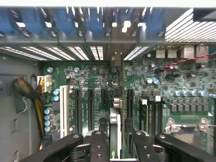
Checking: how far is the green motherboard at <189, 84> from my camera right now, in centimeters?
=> 21.5 centimeters
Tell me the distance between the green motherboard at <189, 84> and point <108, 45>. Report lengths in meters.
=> 0.171 meters
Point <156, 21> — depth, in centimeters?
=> 8.8 centimeters
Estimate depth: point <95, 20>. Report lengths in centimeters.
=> 8.8 centimeters
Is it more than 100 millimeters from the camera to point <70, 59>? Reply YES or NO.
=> YES
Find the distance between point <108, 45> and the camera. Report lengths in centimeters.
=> 11.2 centimeters
